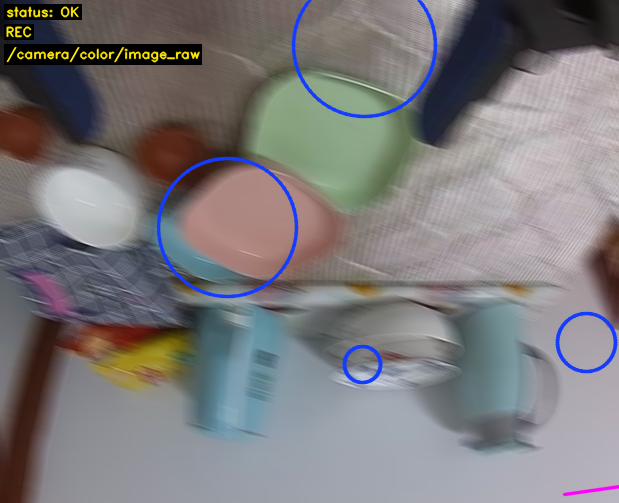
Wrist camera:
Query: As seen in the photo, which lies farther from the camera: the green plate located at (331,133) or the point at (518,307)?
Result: The point at (518,307)
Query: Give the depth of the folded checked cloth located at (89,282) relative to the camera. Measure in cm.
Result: Approximately 46.9 cm
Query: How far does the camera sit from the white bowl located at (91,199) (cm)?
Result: Approximately 36.3 cm
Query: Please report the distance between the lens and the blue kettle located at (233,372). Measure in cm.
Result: Approximately 45.1 cm
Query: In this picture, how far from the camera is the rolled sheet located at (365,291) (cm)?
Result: Approximately 51.7 cm
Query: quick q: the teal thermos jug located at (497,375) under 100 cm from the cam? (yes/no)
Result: Yes
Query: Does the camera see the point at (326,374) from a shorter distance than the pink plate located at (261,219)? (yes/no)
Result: No
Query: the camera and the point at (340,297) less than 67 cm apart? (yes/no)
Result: Yes
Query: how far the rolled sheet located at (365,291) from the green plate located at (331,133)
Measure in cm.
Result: Approximately 25.4 cm
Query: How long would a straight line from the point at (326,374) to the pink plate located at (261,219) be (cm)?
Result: Approximately 38.5 cm
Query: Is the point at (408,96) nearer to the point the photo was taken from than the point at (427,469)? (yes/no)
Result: Yes
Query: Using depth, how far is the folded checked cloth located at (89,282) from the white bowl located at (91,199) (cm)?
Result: Approximately 16.6 cm
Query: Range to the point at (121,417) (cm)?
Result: Approximately 60.0 cm
